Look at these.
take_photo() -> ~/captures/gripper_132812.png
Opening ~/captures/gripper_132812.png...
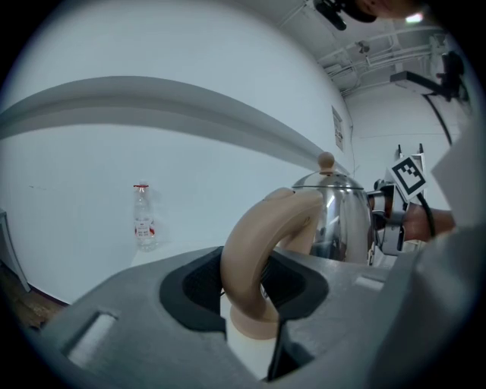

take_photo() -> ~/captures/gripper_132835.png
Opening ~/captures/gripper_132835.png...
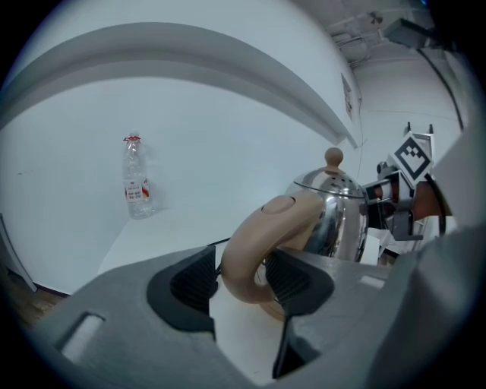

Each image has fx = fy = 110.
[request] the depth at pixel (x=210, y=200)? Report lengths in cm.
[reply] 52.6
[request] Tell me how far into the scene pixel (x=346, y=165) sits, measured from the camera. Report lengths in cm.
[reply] 121.1
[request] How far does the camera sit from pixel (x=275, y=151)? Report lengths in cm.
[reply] 64.2
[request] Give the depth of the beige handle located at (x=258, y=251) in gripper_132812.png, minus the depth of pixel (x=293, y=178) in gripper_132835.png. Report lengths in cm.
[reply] -70.5
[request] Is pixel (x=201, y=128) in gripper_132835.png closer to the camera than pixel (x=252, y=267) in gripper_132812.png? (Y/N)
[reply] N
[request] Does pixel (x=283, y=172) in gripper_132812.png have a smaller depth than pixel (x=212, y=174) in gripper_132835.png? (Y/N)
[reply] N
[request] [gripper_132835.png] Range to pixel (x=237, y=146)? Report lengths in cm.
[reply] 52.3
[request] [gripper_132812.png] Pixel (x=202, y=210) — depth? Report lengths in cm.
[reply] 56.6
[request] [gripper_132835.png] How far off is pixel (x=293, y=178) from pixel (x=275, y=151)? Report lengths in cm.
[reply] 26.5
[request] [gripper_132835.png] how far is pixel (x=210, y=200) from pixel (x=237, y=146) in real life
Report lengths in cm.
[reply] 28.6
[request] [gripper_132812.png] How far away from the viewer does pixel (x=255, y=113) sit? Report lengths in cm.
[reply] 50.8
